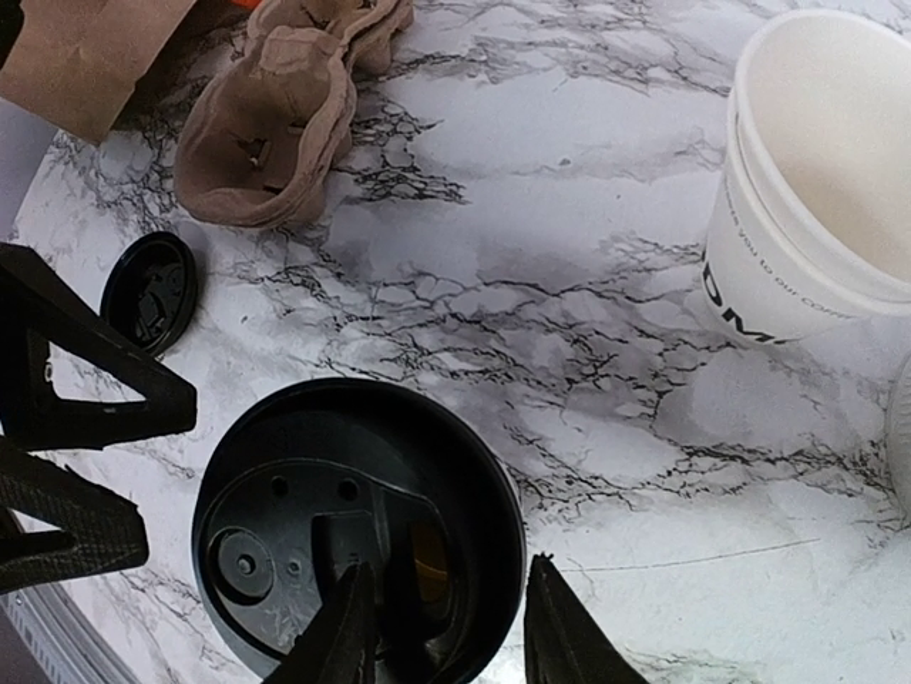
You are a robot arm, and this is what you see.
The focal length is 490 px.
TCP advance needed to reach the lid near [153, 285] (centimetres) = 22.8
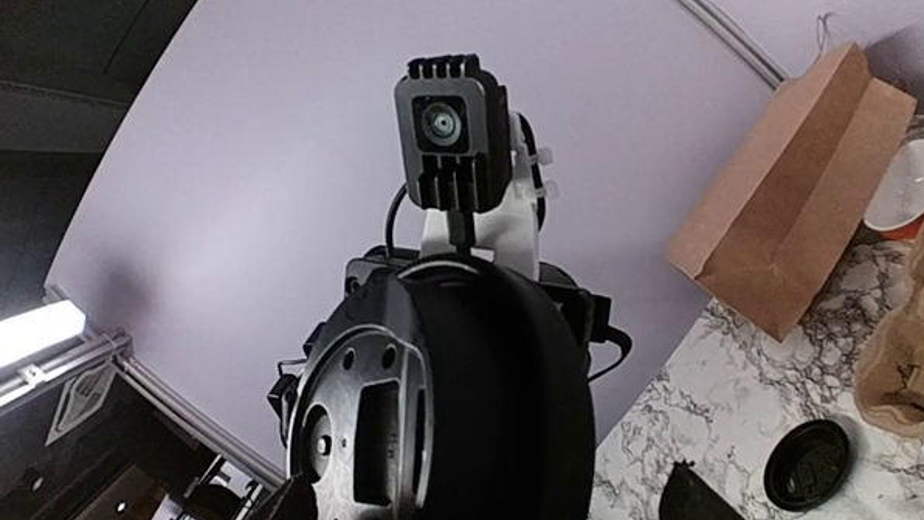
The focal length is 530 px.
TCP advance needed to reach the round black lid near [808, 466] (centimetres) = 19.6
